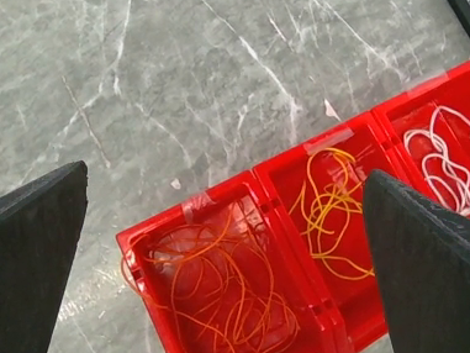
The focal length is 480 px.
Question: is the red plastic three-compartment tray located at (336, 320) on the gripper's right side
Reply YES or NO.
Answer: YES

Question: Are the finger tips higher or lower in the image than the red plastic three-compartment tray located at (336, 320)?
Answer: higher

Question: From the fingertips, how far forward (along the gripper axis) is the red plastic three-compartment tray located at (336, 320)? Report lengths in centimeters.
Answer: about 4 centimeters

